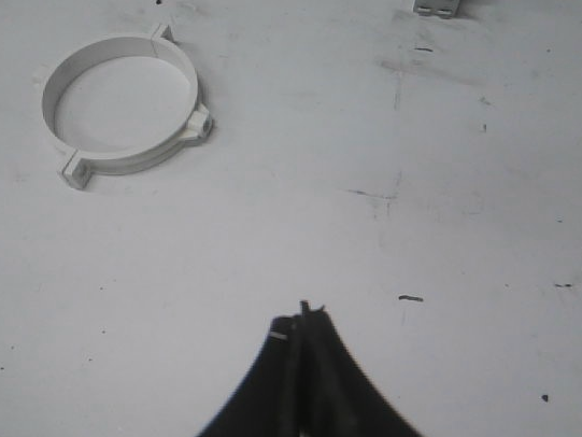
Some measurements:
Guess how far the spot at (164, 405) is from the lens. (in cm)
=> approximately 31.6 cm
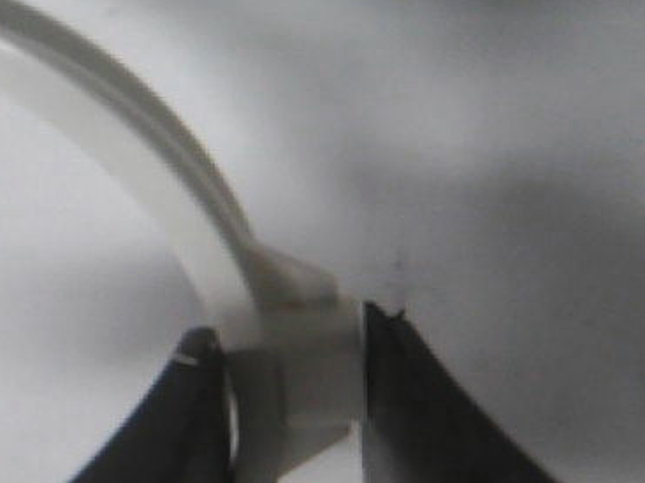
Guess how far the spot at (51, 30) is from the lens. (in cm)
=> approximately 11.2 cm
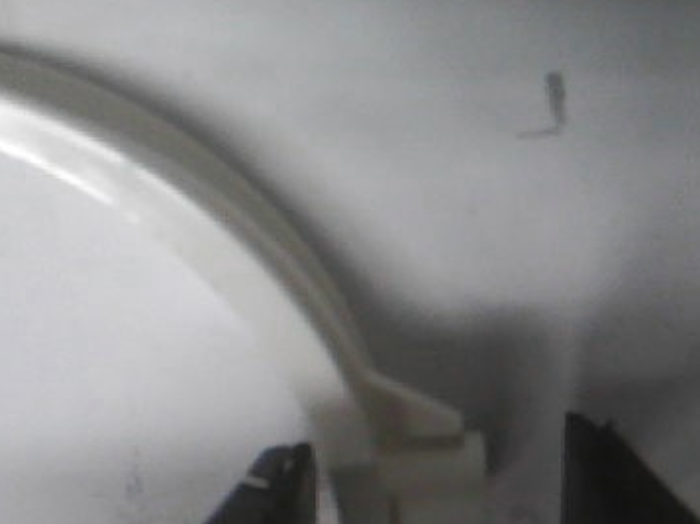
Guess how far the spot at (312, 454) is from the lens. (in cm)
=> approximately 11.4 cm
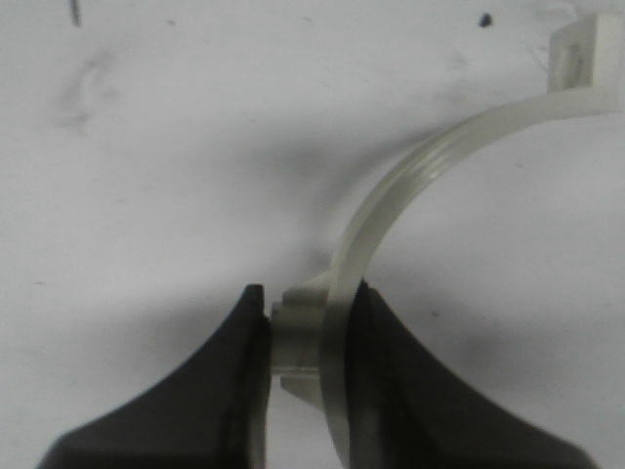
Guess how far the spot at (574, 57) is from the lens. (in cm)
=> approximately 11.9 cm
